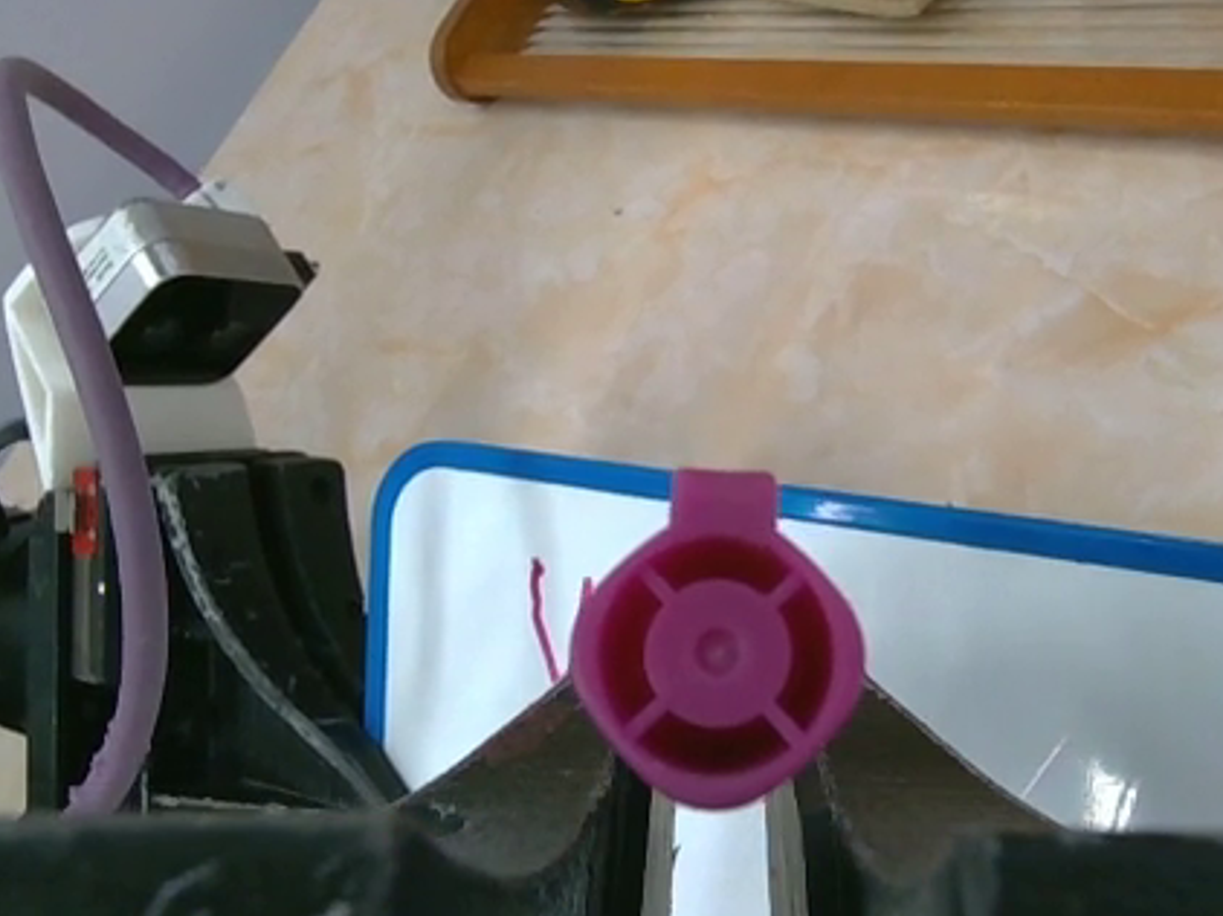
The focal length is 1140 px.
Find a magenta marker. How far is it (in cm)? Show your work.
Location: (717, 647)
Opposite edges: (650, 543), (789, 777)
Size in pixels = sqrt((789 - 650)**2 + (777 - 543)**2) = 272 px
Physical size ~ 1.7 cm
Depth = focal length * physical size / size in pixels = 1140 * 1.7 / 272 = 7.1 cm
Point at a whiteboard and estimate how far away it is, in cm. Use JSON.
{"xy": [1137, 682], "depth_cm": 17.5}
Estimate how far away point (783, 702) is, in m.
0.07
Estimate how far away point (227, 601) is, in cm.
25.4
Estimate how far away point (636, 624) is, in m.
0.07
